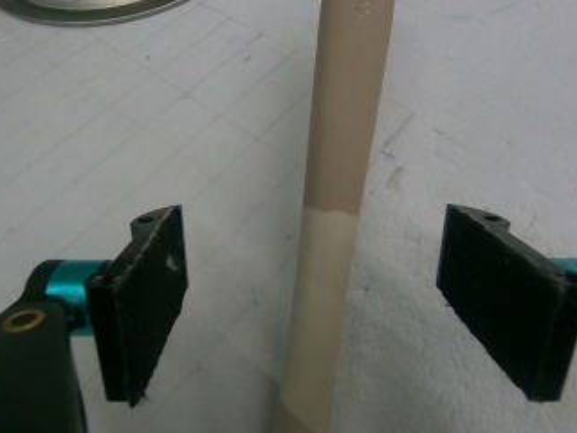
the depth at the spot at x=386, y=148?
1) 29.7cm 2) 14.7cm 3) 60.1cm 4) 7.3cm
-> 2) 14.7cm
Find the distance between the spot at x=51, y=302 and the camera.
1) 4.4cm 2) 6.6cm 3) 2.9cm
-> 2) 6.6cm
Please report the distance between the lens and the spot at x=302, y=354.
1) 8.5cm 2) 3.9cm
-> 1) 8.5cm
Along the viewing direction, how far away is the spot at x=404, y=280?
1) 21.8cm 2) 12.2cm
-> 2) 12.2cm
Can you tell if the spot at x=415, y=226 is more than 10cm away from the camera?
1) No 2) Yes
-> 2) Yes
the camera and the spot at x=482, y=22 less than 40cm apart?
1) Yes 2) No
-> 1) Yes
